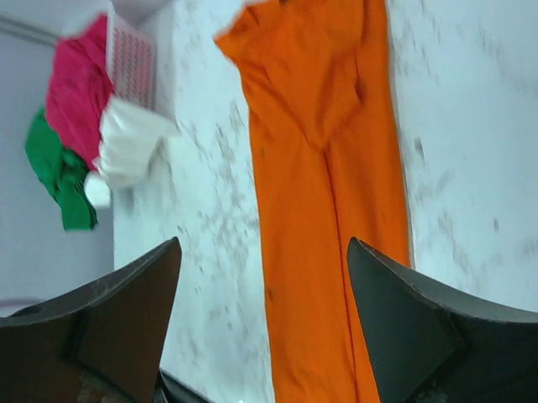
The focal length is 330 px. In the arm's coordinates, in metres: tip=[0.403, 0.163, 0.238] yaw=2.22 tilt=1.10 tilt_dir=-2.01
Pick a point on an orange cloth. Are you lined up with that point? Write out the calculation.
Orange cloth: pixel (311, 58)
Where the gripper would land, going straight down: (422, 230)
Offset right in the image ≈ -0.105 m
Offset up in the image ≈ 0.195 m
Image right, in the arm's axes = (cos(yaw), sin(yaw)) = (cos(2.22), sin(2.22)) = (-0.605, 0.797)
Image up, in the arm's axes = (-sin(yaw), cos(yaw)) = (-0.797, -0.605)
Move = offset right × image right + offset up × image up = -0.105 × (-0.605, 0.797) + 0.195 × (-0.797, -0.605) = (-0.092, -0.202) m
New position = tip + move = (0.403, 0.163) + (-0.092, -0.202) = (0.311, -0.039) m
Distance to move = √((-0.092)² + (-0.202)²) = 0.222 m
Lined up (within 0.02 m)? 0.222 ≥ 0.02, so no
